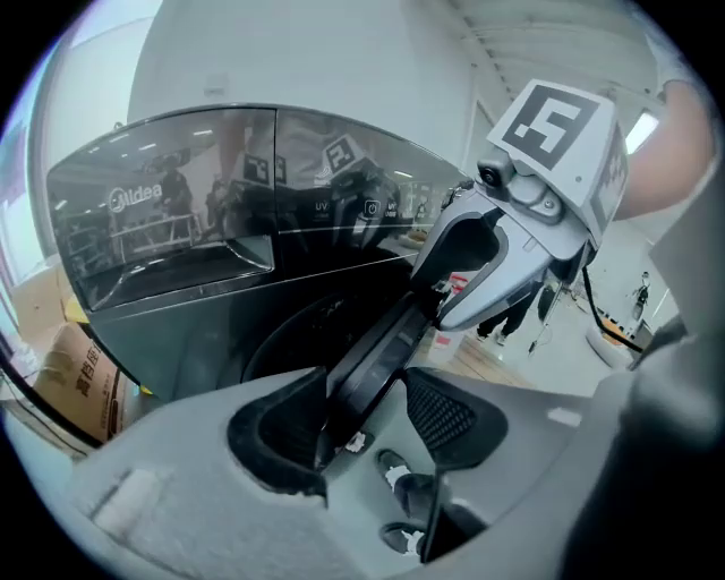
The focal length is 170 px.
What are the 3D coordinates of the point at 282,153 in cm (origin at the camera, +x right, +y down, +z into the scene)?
(-5.6, -9.2, 9.3)

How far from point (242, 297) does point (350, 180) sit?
0.14 m

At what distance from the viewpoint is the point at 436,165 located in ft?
0.59

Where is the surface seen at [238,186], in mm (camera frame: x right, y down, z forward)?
(-83, -67, 88)

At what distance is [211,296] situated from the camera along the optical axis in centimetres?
11.1

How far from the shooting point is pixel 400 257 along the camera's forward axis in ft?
0.72

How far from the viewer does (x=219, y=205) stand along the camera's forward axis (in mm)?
87

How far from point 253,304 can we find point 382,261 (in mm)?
144

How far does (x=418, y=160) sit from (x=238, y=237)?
19.1 centimetres

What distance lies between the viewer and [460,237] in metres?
0.15

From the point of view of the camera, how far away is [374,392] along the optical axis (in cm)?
9.3

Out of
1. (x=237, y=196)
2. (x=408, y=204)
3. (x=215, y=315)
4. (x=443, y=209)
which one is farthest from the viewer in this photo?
(x=443, y=209)

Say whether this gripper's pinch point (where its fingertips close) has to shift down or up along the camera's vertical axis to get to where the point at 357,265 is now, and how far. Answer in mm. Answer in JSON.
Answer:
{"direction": "up", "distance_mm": 77}

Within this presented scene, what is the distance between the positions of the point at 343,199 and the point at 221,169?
94 millimetres

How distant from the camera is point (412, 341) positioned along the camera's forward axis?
0.368ft

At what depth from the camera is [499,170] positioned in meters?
0.09

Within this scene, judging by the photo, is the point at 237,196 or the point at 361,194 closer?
the point at 237,196

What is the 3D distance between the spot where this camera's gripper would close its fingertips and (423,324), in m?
0.04

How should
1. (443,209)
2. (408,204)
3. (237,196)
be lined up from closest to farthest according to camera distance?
1. (237,196)
2. (408,204)
3. (443,209)

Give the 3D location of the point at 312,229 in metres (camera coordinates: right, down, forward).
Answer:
(-0.043, -0.048, 0.134)

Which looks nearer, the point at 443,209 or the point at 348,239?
the point at 348,239

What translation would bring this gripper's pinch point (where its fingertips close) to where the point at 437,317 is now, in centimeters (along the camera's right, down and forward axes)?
(4.9, -3.0, 1.6)

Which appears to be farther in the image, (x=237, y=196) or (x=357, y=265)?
(x=357, y=265)

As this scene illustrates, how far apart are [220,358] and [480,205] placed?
11.55 inches

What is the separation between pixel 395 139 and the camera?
132mm

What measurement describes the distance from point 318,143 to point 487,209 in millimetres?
141

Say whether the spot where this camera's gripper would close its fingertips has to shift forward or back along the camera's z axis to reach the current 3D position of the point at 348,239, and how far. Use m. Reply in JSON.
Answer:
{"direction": "forward", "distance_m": 0.049}
